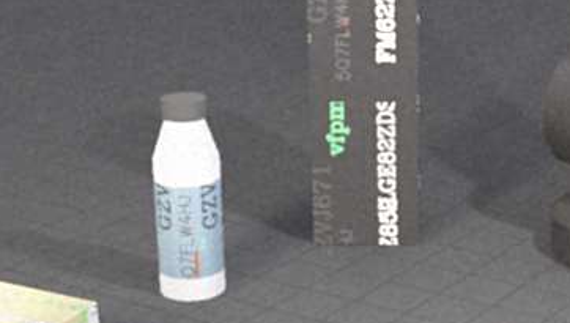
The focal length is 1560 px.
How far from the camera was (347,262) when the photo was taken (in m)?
1.113

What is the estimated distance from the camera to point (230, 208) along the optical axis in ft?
4.045

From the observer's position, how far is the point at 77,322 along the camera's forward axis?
3.079 feet

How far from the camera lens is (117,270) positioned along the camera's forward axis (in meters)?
1.113
